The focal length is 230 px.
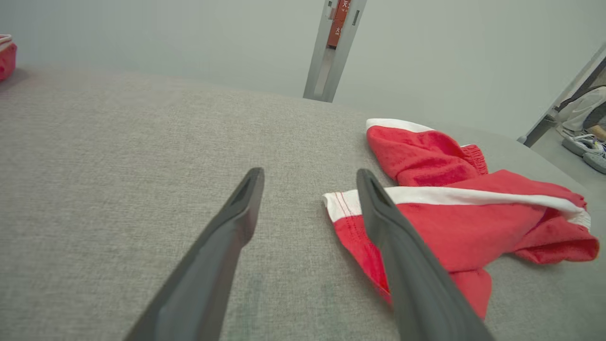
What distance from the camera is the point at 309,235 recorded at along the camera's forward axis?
17.9 centimetres

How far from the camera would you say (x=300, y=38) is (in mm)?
599

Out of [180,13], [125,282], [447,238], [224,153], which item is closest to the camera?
[125,282]

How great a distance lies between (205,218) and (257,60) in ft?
1.799

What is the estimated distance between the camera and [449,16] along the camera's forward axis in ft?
2.012

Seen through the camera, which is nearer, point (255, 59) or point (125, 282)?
point (125, 282)

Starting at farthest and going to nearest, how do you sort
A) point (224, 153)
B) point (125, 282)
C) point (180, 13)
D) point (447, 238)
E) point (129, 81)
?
point (180, 13) → point (129, 81) → point (224, 153) → point (447, 238) → point (125, 282)

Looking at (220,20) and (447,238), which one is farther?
(220,20)

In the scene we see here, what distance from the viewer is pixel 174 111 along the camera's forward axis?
0.266 metres

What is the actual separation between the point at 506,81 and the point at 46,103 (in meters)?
1.143

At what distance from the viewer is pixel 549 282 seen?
0.667 ft

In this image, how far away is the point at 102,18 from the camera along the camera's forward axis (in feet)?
1.644

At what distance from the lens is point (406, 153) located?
24.0 cm

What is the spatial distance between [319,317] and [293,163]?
13.9 cm

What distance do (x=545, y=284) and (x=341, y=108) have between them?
0.336 metres

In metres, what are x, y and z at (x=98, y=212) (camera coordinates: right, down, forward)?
(-0.142, 0.034, 0.155)

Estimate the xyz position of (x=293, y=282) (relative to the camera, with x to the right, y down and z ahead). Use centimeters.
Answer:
(-0.6, 7.9, 15.2)

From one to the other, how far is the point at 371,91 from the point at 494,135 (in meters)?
0.343

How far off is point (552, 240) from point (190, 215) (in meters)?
0.309

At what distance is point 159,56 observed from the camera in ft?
1.877

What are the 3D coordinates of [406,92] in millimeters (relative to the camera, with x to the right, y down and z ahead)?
(334, -230, 741)

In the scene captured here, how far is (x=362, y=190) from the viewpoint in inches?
3.80

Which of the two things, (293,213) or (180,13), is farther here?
(180,13)
